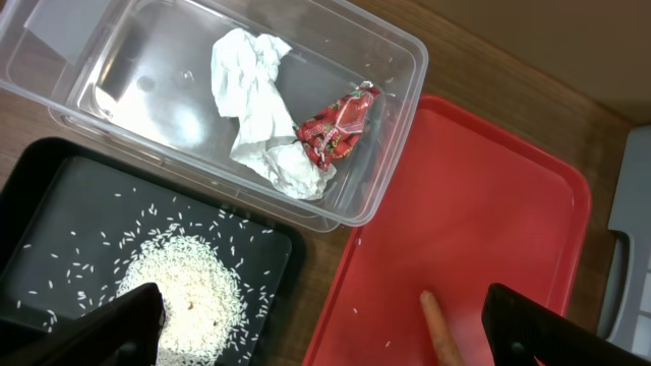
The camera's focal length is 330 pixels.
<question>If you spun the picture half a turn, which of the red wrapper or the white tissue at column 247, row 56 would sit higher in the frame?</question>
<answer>The red wrapper.</answer>
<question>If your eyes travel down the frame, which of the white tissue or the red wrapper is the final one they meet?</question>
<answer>The red wrapper.</answer>
